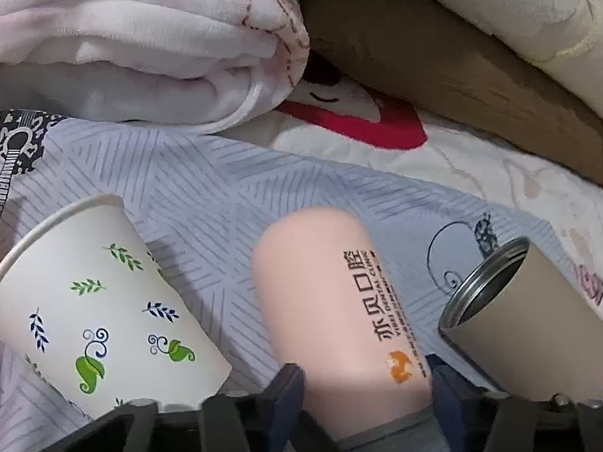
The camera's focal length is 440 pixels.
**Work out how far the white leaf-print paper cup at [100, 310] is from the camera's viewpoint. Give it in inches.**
I'd say 4.5 inches.

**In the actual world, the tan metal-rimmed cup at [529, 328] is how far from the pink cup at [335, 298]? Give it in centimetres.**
I'd say 11.2 centimetres.

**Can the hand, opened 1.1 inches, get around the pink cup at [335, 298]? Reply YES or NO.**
NO

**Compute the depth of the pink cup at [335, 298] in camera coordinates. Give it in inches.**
It's about 6.6 inches away.

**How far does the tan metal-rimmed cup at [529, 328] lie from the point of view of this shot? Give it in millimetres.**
Somewhere near 218 millimetres.

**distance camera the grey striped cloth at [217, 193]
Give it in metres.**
I'd say 0.226 metres.

